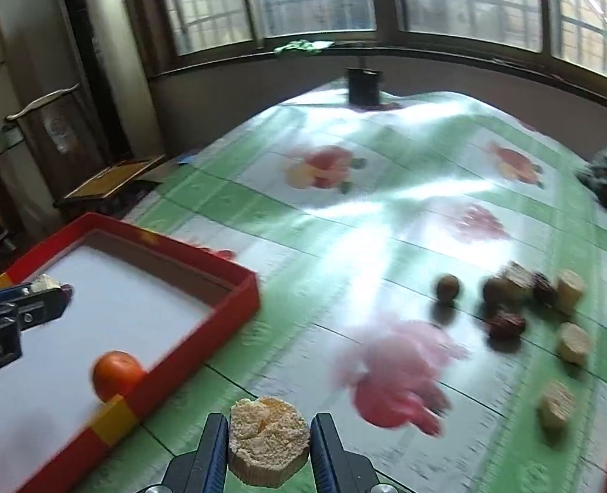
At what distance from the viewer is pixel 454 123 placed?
0.500 metres

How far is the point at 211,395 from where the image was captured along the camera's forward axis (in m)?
0.201

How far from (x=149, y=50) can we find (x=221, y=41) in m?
0.414

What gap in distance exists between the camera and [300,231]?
35.0 cm

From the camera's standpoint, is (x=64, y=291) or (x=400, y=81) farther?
(x=400, y=81)

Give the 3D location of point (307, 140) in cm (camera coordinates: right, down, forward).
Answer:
(0.8, -14.0, 46.3)

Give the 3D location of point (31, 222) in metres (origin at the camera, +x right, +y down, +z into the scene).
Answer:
(-1.480, -0.231, 1.608)

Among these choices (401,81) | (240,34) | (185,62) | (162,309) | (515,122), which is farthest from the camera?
(185,62)

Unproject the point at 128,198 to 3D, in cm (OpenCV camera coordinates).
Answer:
(-74.4, -24.2, 144.3)

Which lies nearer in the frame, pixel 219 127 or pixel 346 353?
pixel 346 353

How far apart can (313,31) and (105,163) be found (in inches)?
48.80

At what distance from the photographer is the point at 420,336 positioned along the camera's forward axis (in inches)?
8.98

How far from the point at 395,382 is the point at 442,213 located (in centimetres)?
21.7

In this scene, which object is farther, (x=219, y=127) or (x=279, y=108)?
(x=219, y=127)

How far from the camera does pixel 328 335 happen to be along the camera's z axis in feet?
0.773

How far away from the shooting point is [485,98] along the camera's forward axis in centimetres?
111.9

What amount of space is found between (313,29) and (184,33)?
87.1 cm

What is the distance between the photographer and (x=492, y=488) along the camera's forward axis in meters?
0.137

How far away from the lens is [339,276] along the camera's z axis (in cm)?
28.8

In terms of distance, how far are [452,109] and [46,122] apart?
5.485 ft

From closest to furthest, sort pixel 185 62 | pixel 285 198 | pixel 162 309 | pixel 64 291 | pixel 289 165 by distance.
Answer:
pixel 64 291 → pixel 162 309 → pixel 285 198 → pixel 289 165 → pixel 185 62

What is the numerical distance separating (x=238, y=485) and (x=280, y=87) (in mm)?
1633

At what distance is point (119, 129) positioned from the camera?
1.682 metres
